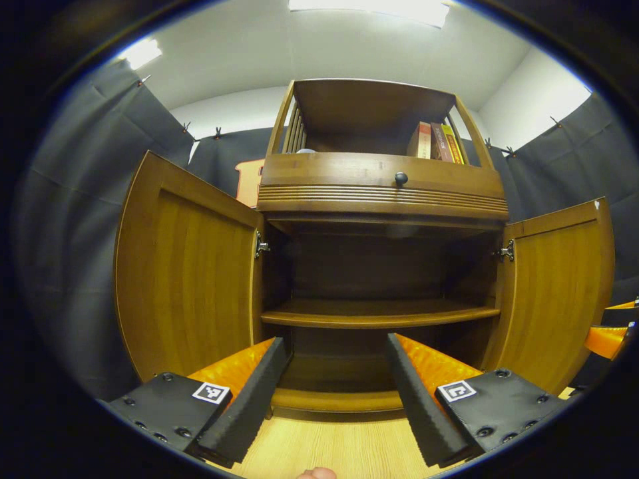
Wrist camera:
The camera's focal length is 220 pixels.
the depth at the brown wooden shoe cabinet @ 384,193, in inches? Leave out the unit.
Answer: 15.4
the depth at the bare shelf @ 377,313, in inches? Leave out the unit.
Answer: 17.2
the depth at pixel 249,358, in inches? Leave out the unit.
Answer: 4.0
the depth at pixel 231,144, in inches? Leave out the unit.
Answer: 41.4
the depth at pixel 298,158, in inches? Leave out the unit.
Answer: 17.0
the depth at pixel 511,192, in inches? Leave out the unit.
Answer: 37.1
